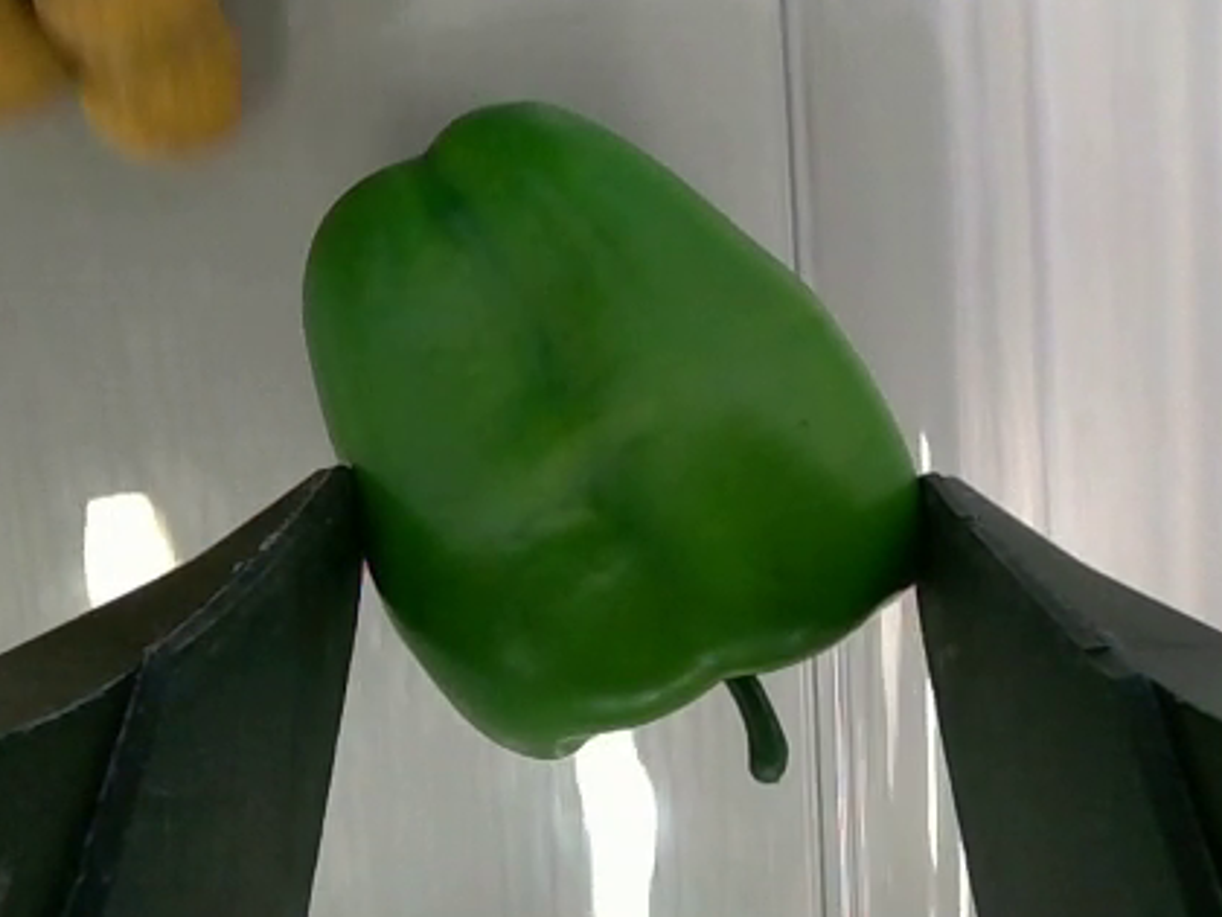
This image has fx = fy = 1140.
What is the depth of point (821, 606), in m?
0.131
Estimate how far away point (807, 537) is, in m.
0.131
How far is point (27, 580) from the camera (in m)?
0.200
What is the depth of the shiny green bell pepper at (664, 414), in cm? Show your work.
True span ≈ 6.6 cm
Opposite edges: (385, 602), (823, 309)
Span in the image = √((823 - 385)² + (602 - 309)²) = 527 px
Distance from the camera = focal length × true span / span in the image = 1140 × 6.6 / 527 = 14.3 cm
